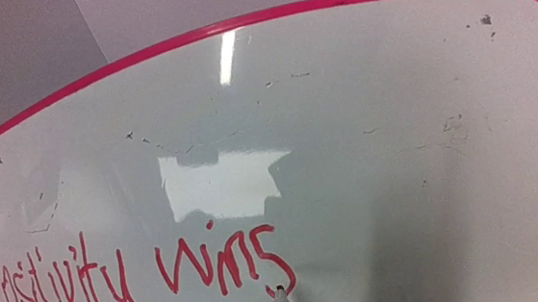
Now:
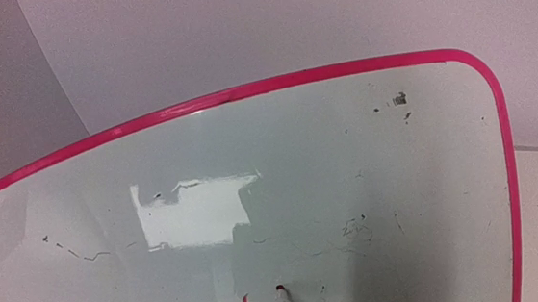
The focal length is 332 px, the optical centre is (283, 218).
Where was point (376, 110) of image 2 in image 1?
[468, 26]
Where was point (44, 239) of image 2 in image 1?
[128, 135]
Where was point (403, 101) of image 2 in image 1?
[489, 22]
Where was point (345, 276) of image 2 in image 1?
[443, 171]
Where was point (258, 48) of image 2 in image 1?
hidden
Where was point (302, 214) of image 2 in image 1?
[408, 108]
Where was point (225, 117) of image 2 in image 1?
[339, 17]
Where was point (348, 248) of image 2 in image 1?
[447, 144]
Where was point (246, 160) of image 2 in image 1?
[359, 55]
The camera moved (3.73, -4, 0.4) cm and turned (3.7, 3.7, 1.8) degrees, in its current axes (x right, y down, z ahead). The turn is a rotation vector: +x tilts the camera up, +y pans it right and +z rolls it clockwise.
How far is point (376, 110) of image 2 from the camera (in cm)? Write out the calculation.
In image 1: (468, 26)
Lens distortion: too large to triangulate
Depth: about 12.7 cm
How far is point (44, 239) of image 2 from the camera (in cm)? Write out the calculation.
In image 1: (128, 135)
Lens distortion: too large to triangulate
Depth: about 14.3 cm
